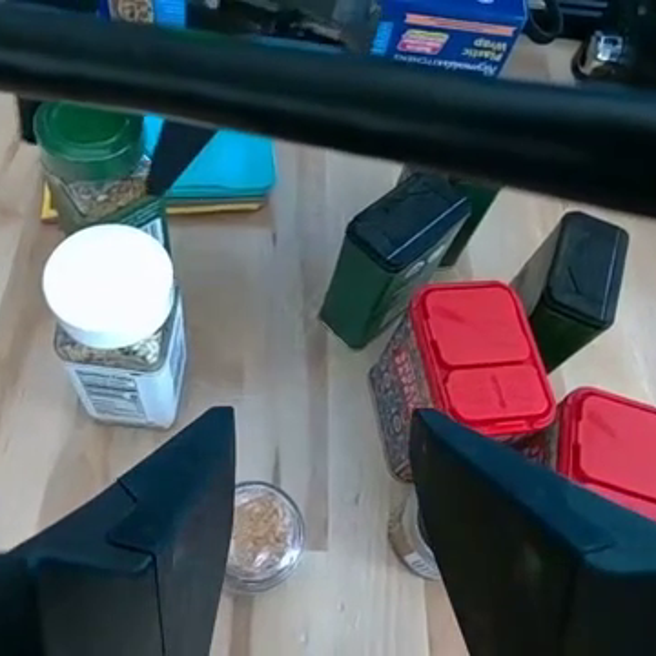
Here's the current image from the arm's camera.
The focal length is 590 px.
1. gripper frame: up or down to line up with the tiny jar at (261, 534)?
Down
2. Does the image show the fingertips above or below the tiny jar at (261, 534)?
Above
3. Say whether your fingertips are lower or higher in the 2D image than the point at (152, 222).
Lower
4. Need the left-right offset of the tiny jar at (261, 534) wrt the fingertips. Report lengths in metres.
Left 0.013 metres
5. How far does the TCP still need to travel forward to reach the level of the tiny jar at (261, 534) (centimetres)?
8.1 centimetres
